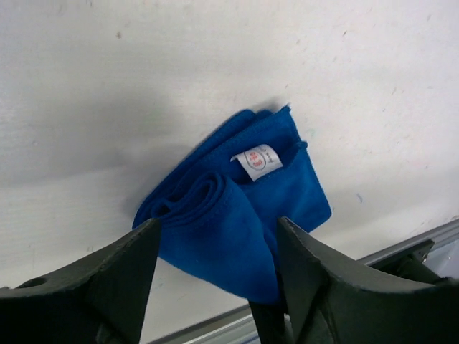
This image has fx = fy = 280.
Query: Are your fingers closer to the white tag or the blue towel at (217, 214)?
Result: The blue towel
